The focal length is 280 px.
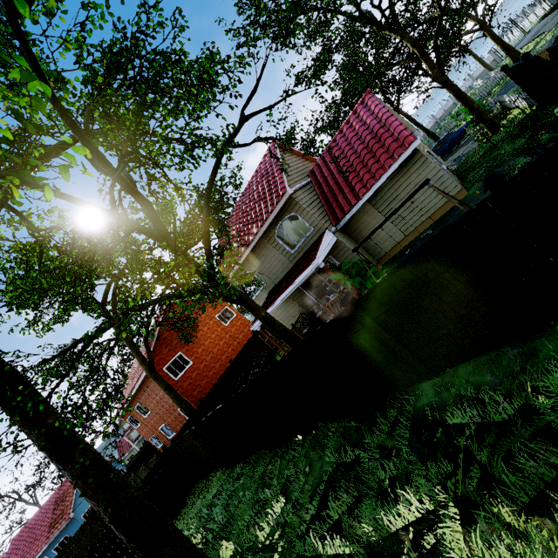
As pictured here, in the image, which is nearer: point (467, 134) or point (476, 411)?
point (476, 411)

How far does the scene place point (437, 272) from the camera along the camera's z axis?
4758 mm

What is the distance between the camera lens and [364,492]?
5188 millimetres

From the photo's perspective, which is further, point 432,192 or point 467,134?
point 467,134

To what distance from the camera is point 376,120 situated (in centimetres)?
1346

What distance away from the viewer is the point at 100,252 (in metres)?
9.45

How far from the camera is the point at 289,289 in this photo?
13086 millimetres

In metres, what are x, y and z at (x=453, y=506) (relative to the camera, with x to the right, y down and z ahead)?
(2.41, 3.14, 3.85)

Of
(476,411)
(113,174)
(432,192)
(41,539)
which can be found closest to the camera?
(476,411)

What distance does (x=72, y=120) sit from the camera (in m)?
6.47

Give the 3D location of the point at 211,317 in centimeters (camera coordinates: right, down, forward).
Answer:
(-648, 372, 2677)

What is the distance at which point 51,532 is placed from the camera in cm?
2820

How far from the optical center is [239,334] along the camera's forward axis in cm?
2734

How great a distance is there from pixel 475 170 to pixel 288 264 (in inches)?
408

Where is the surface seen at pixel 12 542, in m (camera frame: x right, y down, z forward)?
(-30.36, 30.06, 31.80)

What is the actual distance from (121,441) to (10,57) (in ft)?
265

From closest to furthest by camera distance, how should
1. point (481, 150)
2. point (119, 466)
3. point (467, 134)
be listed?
point (481, 150), point (467, 134), point (119, 466)

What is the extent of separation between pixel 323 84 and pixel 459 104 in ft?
166

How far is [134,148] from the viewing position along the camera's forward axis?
673 centimetres

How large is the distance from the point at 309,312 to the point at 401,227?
655 centimetres

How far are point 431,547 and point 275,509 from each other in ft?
15.0

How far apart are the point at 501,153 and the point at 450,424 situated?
1302 centimetres

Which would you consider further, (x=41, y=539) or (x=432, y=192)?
(x=41, y=539)
